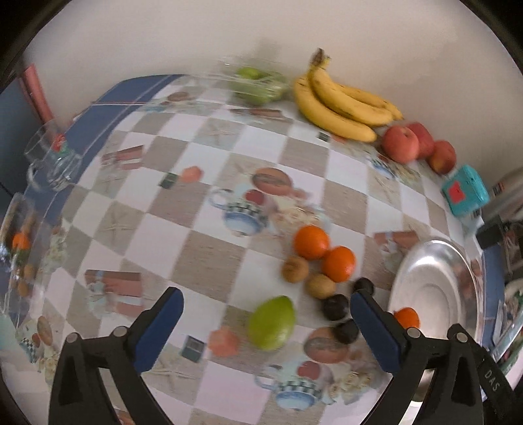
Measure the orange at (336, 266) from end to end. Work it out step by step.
True size ≈ 3.4 cm
Opposite edges: (328, 277), (350, 249)
Size in the image = √((350 − 328)² + (277 − 249)²) = 36 px
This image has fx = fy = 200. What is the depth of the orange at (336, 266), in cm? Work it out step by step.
Distance = focal length × true size ÷ size in the image = 200 × 3.4 ÷ 36 = 18.9 cm
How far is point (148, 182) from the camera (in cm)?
22.9
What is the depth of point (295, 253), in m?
0.210
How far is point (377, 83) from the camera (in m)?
0.285
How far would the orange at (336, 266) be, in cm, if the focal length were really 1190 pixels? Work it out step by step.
Distance = focal length × true size ÷ size in the image = 1190 × 3.4 ÷ 36 = 112.4 cm
